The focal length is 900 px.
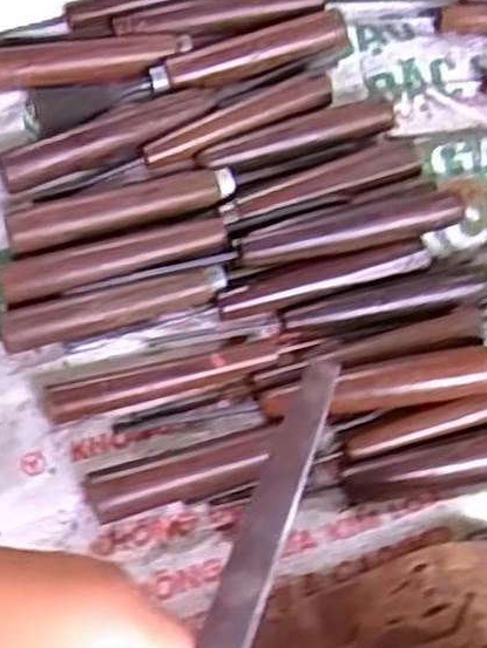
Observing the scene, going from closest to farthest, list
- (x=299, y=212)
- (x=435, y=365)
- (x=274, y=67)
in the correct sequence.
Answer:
(x=435, y=365)
(x=299, y=212)
(x=274, y=67)

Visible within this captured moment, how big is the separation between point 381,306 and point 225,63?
0.547 feet

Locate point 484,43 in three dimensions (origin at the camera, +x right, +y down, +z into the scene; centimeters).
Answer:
(13.5, -15.8, 51.8)

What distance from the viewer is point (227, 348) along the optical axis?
417mm

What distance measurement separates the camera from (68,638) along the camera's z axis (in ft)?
0.77

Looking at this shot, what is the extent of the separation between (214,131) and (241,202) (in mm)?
46

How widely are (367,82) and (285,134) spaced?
0.07 m

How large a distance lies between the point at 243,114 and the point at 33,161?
0.371ft

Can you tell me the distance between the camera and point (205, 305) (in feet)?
1.41

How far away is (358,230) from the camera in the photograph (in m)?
0.43

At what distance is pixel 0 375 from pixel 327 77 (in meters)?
0.24

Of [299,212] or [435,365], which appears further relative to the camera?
[299,212]

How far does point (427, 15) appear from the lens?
52.5 cm

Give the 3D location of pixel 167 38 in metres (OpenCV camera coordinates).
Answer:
(-0.043, -0.160, 0.500)

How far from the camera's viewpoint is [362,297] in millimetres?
429

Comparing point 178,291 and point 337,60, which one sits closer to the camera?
point 178,291

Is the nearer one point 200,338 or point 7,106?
point 200,338

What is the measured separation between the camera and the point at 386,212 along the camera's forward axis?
432mm

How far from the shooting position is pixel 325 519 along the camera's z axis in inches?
15.46

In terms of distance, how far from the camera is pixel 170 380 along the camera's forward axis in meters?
0.41

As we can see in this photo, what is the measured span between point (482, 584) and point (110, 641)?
15.3cm

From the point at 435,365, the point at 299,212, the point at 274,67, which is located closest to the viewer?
the point at 435,365

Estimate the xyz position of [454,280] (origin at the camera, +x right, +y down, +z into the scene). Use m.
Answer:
(0.100, -0.021, 0.436)
